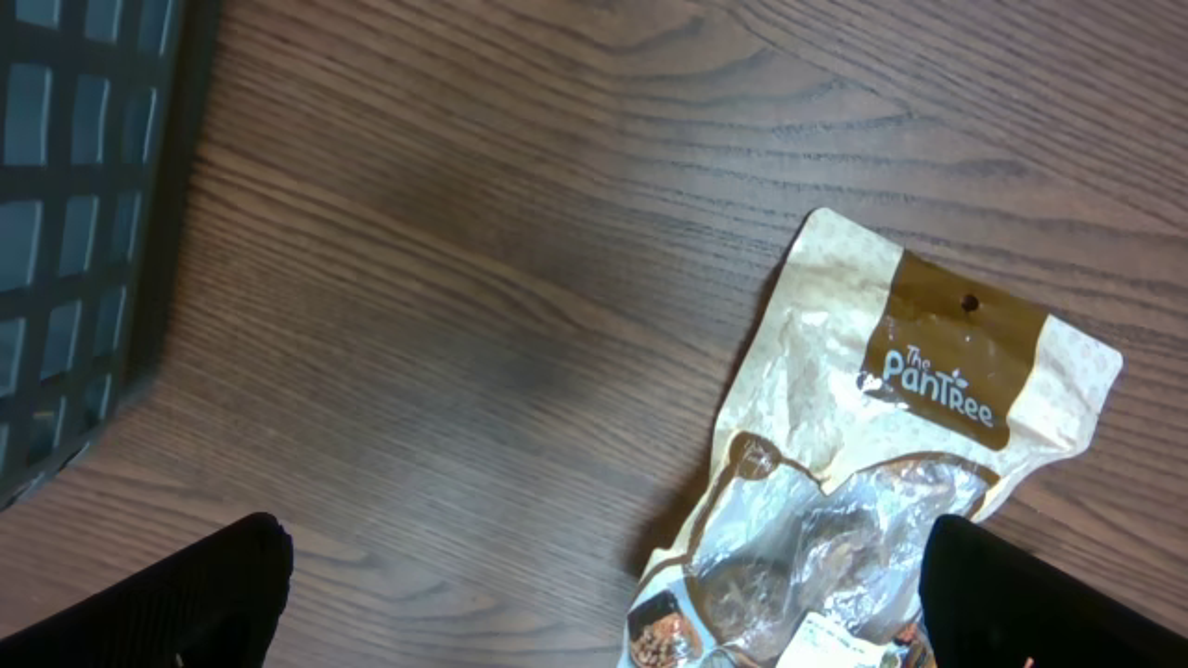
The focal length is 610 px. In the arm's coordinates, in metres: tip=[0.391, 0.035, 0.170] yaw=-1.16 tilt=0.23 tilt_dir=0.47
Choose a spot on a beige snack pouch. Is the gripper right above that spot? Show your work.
Beige snack pouch: at (917, 388)
Spot straight below the gripper: (602, 325)
Error right in the image ≈ 0.128 m
Error up in the image ≈ -0.020 m
Image right, in the arm's axes = (cos(yaw), sin(yaw)) = (cos(-1.16), sin(-1.16)) = (0.399, -0.917)
Image up, in the arm's axes = (-sin(yaw), cos(yaw)) = (0.917, 0.399)
Move = error right × image right + error up × image up = 0.128 × (0.399, -0.917) + (-0.020) × (0.917, 0.399) = (0.033, -0.125) m
Target = tip + move = (0.391, 0.035) + (0.033, -0.125) = (0.424, -0.090) m
Length of the move = √(0.033² + (-0.125)²) = 0.129 m
Lined up (within 0.02 m)? 0.129 ≥ 0.02, so no
